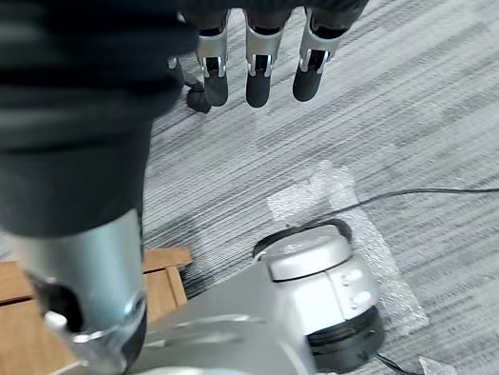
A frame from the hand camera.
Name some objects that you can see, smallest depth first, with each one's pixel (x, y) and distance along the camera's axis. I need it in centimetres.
1. yellow wooden piece: [161, 299]; 48.4 cm
2. yellow wooden piece: [179, 293]; 54.1 cm
3. clear plastic sheet: [321, 189]; 60.9 cm
4. small black object: [196, 99]; 69.3 cm

